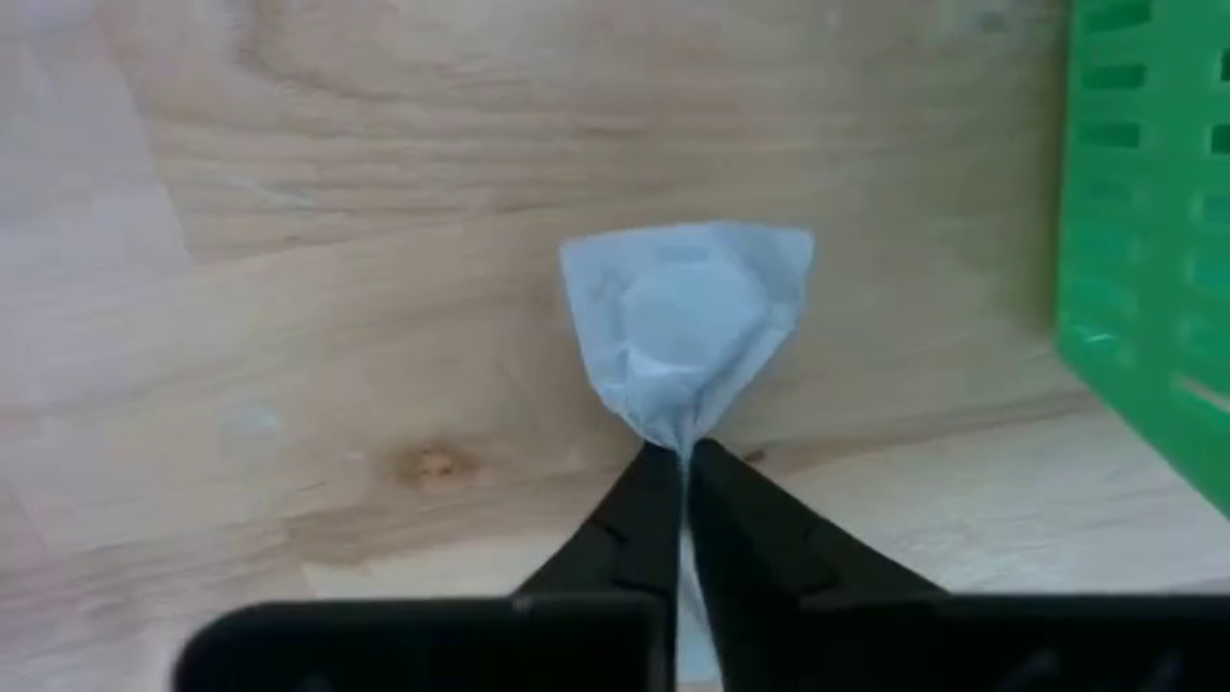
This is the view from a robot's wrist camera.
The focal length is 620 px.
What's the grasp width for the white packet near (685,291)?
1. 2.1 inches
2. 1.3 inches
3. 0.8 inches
2
